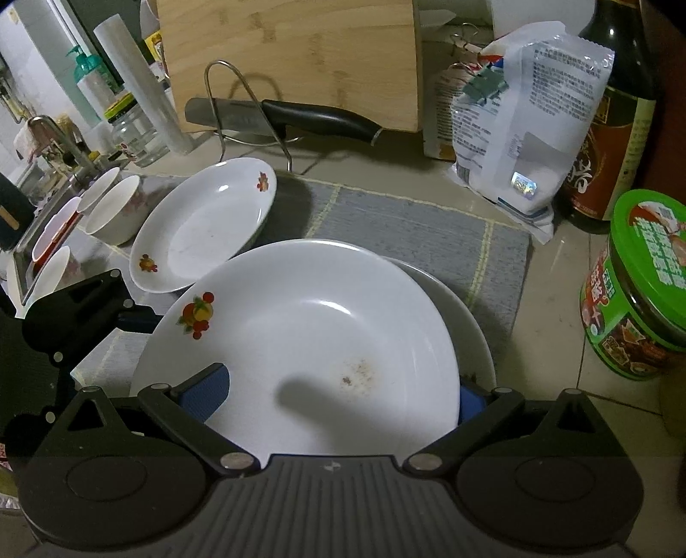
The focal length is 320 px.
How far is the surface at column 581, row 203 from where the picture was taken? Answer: 18.0 cm
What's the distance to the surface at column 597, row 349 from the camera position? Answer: 14.6 cm
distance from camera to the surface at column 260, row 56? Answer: 25.3 cm
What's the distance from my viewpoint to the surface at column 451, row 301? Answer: 15.9 cm
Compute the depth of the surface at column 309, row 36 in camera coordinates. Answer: 21.7 cm
